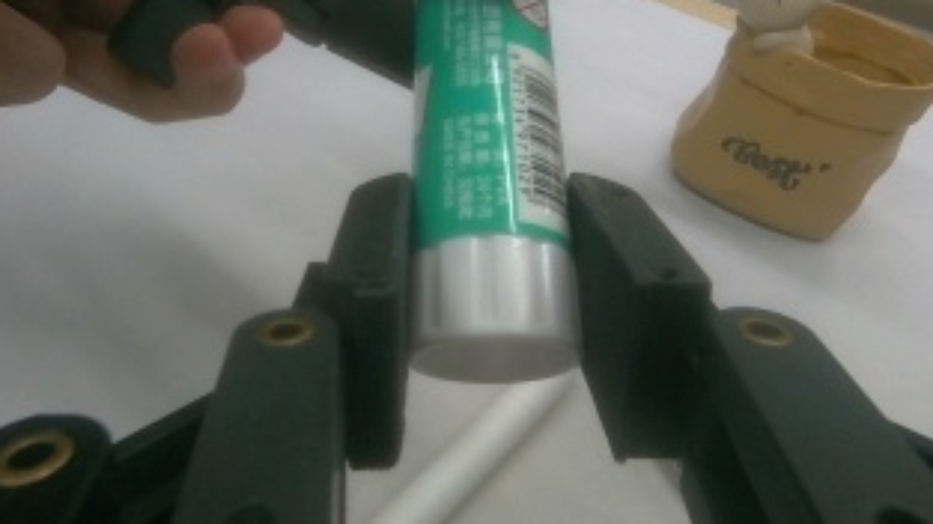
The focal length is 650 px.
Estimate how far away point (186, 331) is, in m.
0.21
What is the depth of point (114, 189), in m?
0.26
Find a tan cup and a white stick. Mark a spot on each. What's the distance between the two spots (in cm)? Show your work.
Tan cup: pixel (812, 123), depth ≈ 24.1 cm
White stick: pixel (472, 457), depth ≈ 17.5 cm
Offset in the image plane ≈ 16.3 cm
Depth offset = 24.1 - 17.5 = 6.6 cm
Straight-line distance = √(offset in the image plane² + depth offset²) = √(16.3² + 6.6²) = 17.6 cm
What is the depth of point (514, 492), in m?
0.18
